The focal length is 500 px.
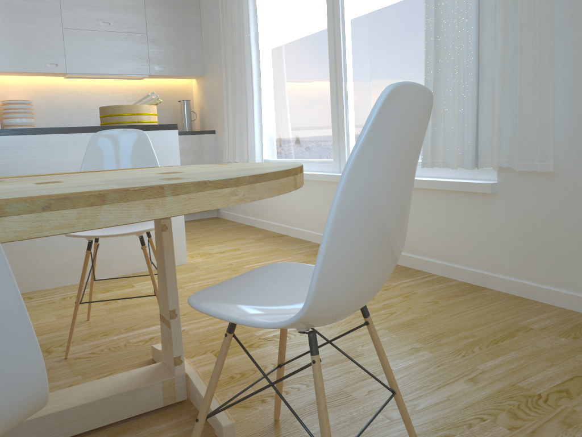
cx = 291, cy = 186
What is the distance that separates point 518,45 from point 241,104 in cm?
277

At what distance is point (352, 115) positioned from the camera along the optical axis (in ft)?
11.6

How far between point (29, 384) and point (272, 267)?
786 millimetres

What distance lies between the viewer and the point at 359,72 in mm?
3437

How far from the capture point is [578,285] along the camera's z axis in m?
2.18

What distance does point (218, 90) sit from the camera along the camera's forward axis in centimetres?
524

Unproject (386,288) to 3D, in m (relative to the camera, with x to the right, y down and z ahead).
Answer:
(0.50, 0.54, 2.65)

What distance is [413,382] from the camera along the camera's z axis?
164cm

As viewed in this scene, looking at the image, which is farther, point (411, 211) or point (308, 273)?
point (411, 211)

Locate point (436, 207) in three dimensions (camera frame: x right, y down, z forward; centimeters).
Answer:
(82, 12, 283)

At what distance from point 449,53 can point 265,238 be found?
2247mm

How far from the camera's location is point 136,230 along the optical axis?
7.10ft

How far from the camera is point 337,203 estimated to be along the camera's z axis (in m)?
0.84

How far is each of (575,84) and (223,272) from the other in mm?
2158

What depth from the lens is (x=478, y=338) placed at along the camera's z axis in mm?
1955

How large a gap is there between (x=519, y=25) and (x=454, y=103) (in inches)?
18.1

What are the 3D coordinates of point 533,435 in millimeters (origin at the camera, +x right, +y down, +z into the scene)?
(639, 654, 1326)

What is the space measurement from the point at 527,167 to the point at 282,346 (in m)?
1.49

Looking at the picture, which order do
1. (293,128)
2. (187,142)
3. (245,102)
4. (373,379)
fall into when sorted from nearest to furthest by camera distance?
(373,379) < (293,128) < (245,102) < (187,142)

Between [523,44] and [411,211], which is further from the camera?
[411,211]

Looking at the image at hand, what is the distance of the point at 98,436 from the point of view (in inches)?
56.1

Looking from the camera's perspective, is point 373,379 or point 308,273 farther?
point 373,379

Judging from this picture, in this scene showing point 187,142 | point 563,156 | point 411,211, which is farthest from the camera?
point 187,142
